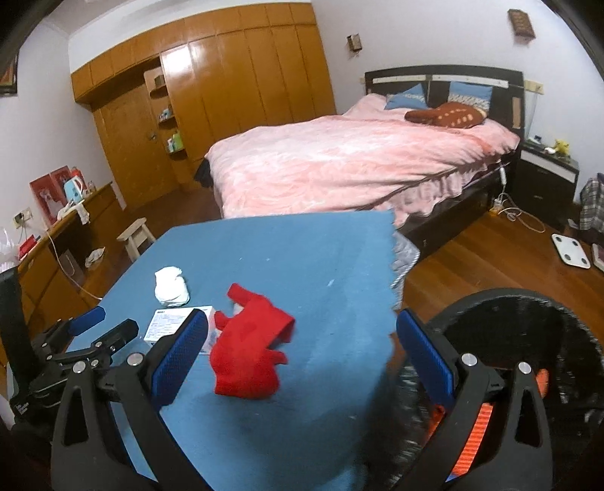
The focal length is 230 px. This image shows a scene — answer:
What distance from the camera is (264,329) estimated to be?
0.203 m

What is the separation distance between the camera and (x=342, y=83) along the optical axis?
8.736ft

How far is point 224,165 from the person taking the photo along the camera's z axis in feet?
2.720

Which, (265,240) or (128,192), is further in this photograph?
(128,192)

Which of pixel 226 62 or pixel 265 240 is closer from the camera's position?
pixel 265 240

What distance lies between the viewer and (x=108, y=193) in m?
1.581

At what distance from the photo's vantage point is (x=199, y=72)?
2.073 meters

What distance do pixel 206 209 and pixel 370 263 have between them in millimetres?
2128

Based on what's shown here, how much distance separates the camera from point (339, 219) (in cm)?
44.1

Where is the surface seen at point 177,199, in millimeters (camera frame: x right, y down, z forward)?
(-1653, -633, 2685)

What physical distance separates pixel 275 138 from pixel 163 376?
1511 mm

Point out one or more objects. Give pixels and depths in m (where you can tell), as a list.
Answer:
- box [170, 324]: 0.256 m
- black bin [529, 332]
- white scale [570, 255]
- red cloth [249, 351]: 0.196 m

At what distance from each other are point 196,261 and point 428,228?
33.55 inches

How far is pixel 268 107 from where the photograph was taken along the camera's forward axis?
2.715 m

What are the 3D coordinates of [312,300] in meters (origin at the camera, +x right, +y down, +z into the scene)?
(0.011, 0.067, 0.291)

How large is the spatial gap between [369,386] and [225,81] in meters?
3.266

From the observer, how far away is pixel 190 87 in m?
2.130

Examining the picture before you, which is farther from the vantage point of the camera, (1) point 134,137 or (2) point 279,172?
(1) point 134,137
